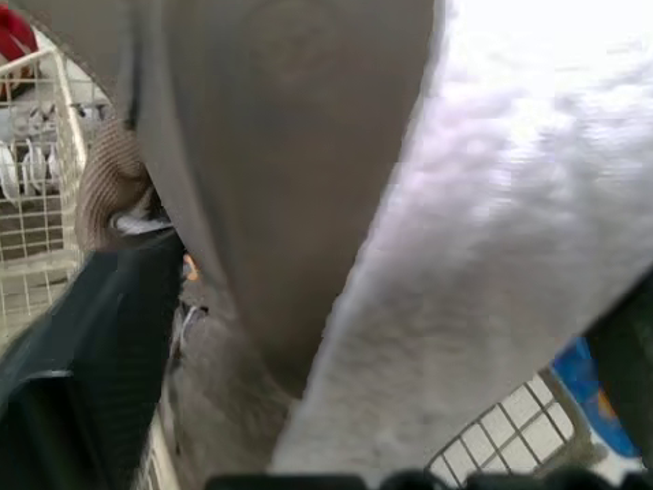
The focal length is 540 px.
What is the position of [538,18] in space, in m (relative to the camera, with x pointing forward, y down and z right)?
(0.055, -0.024, 0.022)

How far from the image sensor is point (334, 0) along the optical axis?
0.062 metres

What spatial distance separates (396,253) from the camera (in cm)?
6.2

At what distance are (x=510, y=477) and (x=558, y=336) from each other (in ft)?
0.079

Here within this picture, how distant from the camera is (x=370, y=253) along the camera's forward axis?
64 mm

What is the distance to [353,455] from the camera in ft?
0.266

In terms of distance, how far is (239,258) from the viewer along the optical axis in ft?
0.259

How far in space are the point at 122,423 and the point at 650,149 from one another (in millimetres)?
74

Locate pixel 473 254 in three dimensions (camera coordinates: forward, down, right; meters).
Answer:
(0.063, 0.001, 0.017)

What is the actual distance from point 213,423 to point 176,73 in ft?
0.224

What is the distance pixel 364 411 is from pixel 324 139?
0.126 feet

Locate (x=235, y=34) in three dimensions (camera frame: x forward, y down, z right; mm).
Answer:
(66, -26, -11)

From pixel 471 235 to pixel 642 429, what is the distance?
4.3cm

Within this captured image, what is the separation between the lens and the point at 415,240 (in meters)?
0.062

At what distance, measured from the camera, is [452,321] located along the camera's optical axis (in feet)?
0.223

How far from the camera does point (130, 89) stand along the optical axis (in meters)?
0.078

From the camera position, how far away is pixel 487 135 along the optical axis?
58 millimetres

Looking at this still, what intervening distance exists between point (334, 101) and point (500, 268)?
0.095 ft
